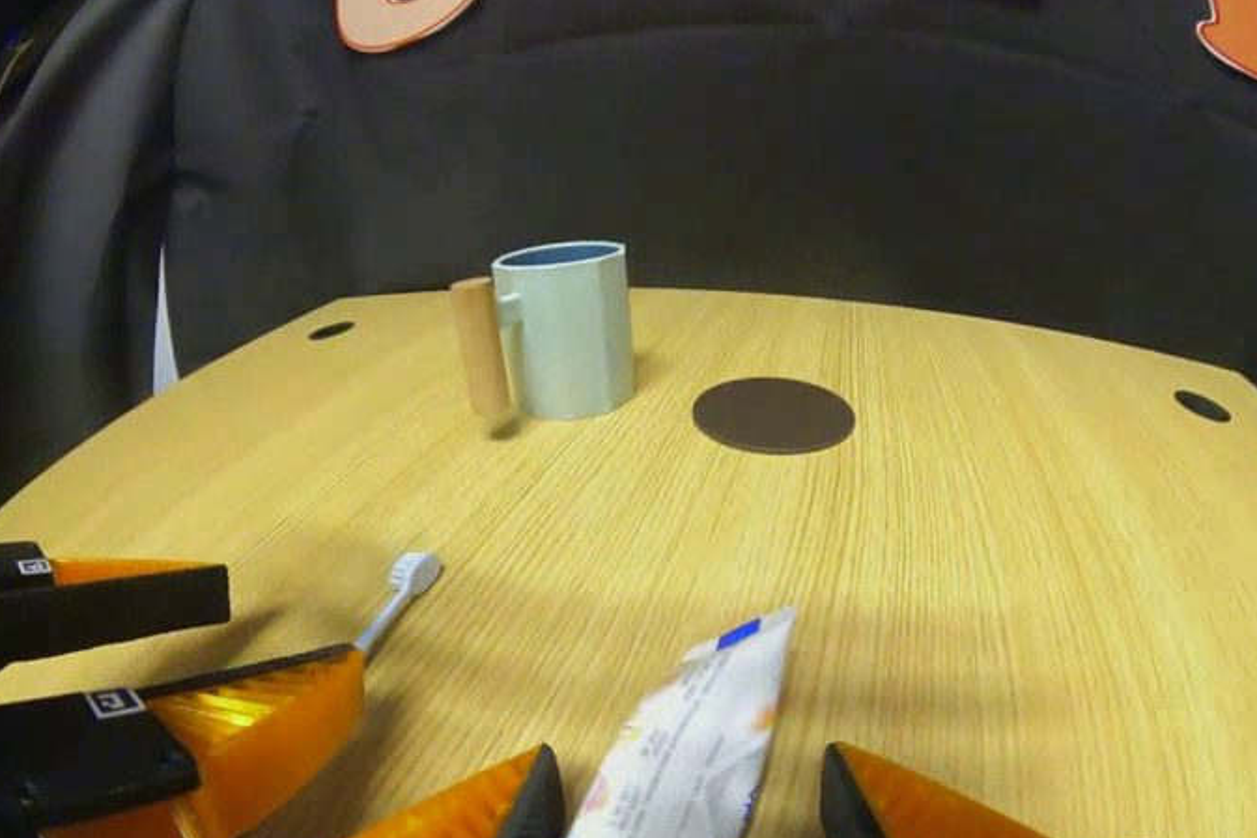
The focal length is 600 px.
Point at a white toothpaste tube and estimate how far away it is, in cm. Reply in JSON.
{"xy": [654, 835], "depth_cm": 11.6}
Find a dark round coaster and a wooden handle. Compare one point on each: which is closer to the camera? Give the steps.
Dark round coaster: at (762, 415), depth ≈ 32.0 cm
Wooden handle: at (473, 293), depth ≈ 25.6 cm
Depths: 25.6 < 32.0
Answer: wooden handle
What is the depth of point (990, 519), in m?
0.237
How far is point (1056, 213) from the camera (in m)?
0.372
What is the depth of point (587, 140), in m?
0.453
